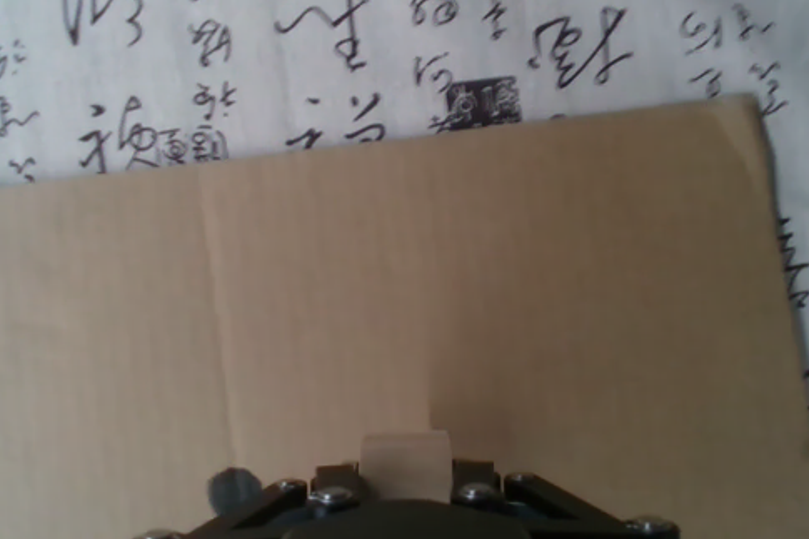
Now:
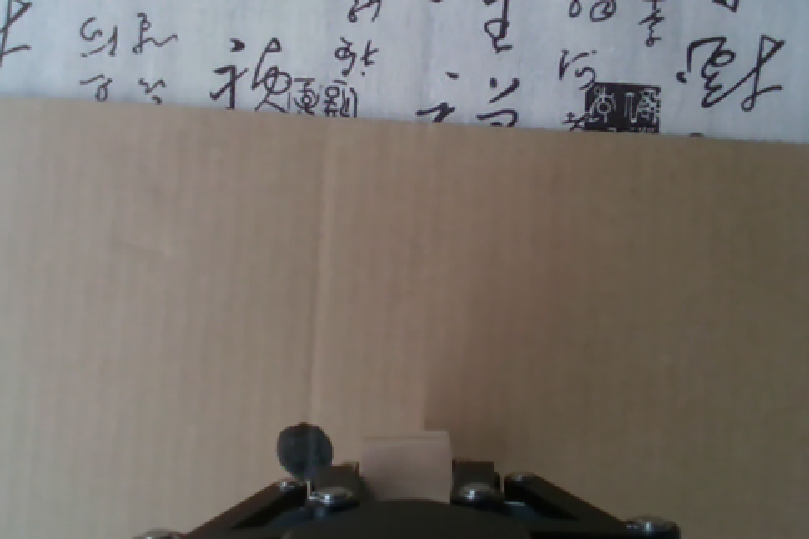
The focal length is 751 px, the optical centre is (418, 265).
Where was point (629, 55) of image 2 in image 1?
[479, 51]
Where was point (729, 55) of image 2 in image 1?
[576, 33]
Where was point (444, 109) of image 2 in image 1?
[312, 134]
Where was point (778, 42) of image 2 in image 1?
[620, 11]
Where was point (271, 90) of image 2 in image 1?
[138, 148]
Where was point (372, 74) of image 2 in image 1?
[234, 113]
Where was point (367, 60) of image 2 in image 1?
[227, 101]
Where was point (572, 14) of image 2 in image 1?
[417, 21]
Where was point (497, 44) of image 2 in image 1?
[351, 63]
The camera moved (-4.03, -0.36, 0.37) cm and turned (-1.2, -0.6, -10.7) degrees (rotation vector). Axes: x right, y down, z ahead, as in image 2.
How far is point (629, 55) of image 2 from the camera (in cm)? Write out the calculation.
Match in image 1: (479, 51)
Lens distortion: small
Corrected for the turn = (479, 51) rotated by (1.2, 0.6, 10.7) degrees = (528, 50)
Disparity in x = 528 − 629 = -101 px
Pixels from centre = 528 − 418 = 110 px
Depth = (focal length × move right − pixels from centre × move ahead) ÷ disparity = (751 × (-4.03) − 110 × 0.37) ÷ (-101) = (-3026.53 − 40.7) ÷ (-101) = -3067.23 ÷ (-101) = 30.4 cm
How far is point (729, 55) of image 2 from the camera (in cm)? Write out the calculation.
Match in image 1: (576, 33)
Lens distortion: small
Corrected for the turn = (576, 33) rotated by (1.2, 0.6, 10.7) degrees = (627, 50)
Disparity in x = 627 − 729 = -102 px
Pixels from centre = 627 − 418 = 209 px
Depth = (focal length × move right − pixels from centre × move ahead) ÷ disparity = (751 × (-4.03) − 209 × 0.37) ÷ (-102) = (-3026.53 − 77.33) ÷ (-102) = -3103.86 ÷ (-102) = 30.4 cm
